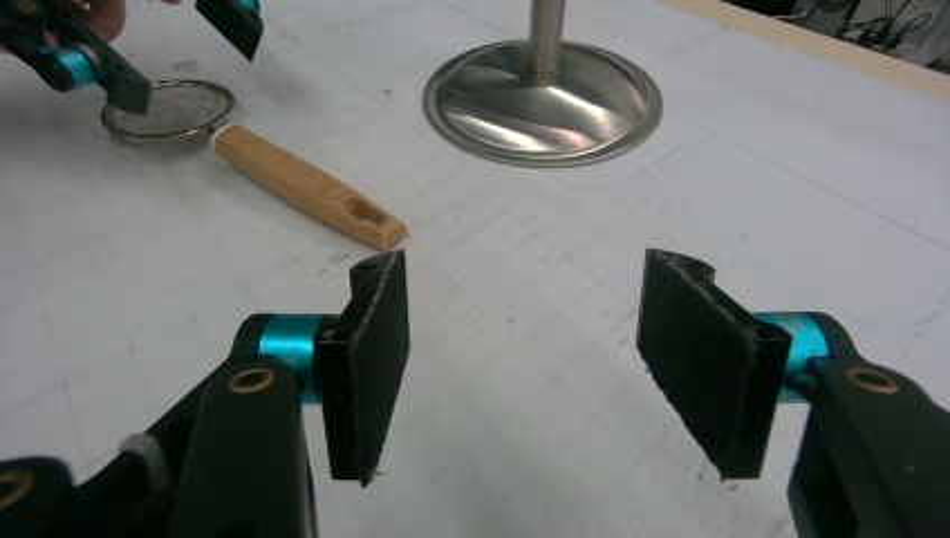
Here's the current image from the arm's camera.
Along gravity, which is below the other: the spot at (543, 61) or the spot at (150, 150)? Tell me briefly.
The spot at (150, 150) is lower.
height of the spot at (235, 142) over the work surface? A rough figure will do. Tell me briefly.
It's 0.02m up.
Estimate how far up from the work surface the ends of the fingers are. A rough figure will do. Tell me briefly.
The tips are 0.08m up.
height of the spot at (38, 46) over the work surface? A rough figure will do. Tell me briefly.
Its height is 0.08m.
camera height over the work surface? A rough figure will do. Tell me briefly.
The camera is at 0.17m.
